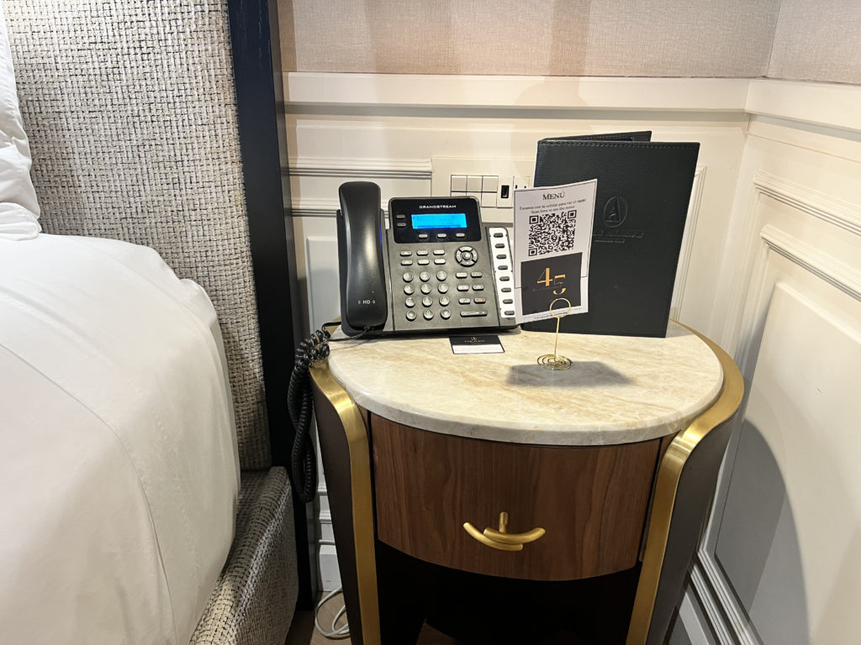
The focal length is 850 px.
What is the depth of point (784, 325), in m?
1.21
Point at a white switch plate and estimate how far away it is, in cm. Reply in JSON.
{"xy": [484, 169], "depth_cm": 134.4}
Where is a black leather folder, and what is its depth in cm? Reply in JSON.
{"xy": [624, 226], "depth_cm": 111.8}
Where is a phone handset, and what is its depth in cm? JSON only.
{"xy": [361, 257], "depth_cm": 111.9}
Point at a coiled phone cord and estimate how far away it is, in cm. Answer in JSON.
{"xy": [308, 410], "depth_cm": 117.4}
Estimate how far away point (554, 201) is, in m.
1.01
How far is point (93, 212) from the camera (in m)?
1.28
